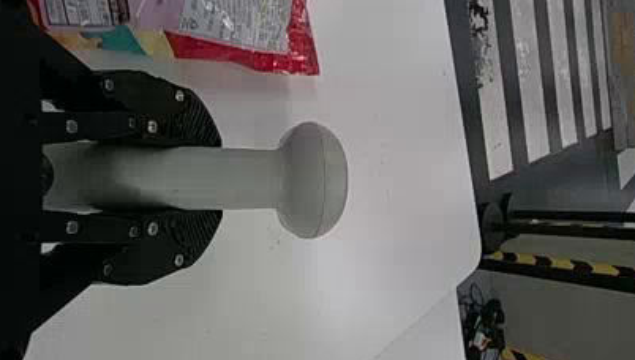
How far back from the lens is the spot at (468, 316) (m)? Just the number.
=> 1.973
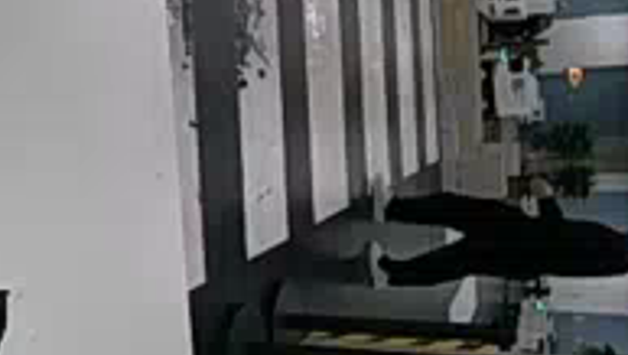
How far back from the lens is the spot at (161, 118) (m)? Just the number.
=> 0.612
